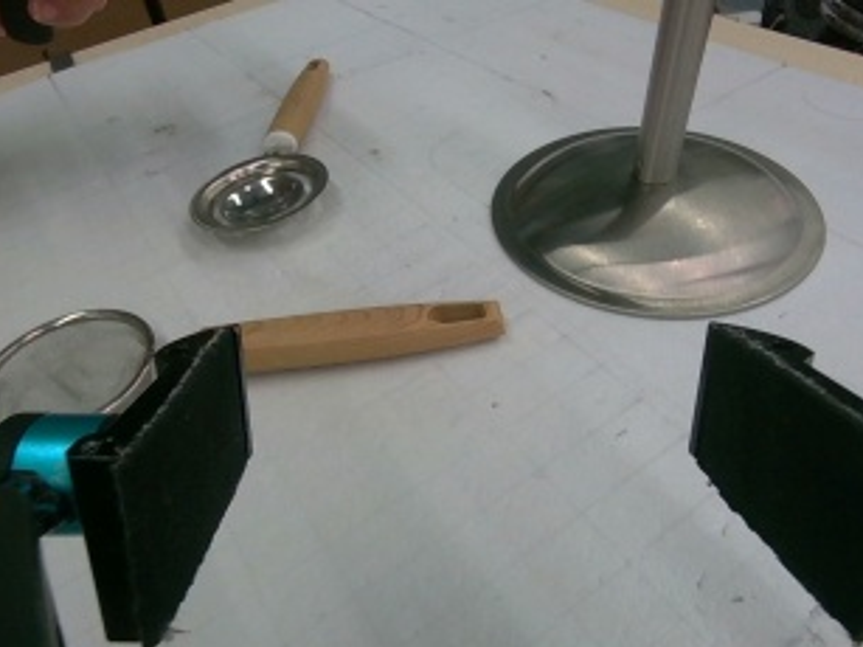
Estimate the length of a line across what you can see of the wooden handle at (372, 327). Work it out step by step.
Real size ≈ 2.0 cm
Edge pixels: (370, 307), (376, 357)
Apparent size = √((376 - 370)² + (357 - 307)²) = 50 px
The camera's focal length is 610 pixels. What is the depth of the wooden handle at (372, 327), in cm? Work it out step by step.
Distance = focal length · real size / apparent size = 610 · 2.0 / 50 = 24.4 cm
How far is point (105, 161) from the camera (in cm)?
39.0
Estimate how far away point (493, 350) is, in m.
0.240
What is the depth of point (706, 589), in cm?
16.7
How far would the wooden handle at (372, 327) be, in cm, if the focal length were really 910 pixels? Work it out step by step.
Distance = focal length · real size / apparent size = 910 · 2.0 / 50 = 36.4 cm
